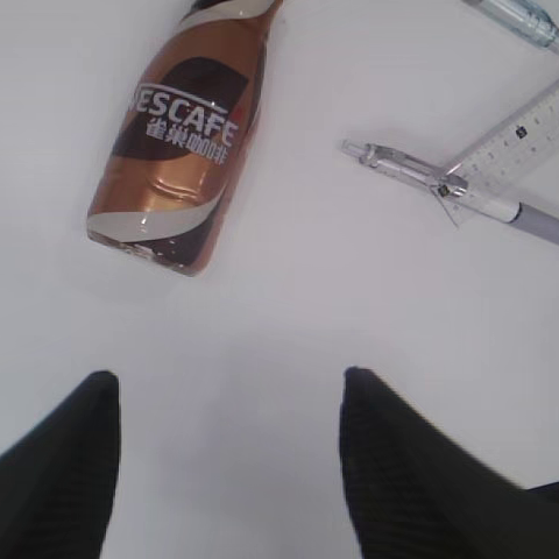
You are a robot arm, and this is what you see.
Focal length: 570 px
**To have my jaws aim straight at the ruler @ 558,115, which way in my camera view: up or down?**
up

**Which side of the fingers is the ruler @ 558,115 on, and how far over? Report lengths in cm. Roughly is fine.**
17 right

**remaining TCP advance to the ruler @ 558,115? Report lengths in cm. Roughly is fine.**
20

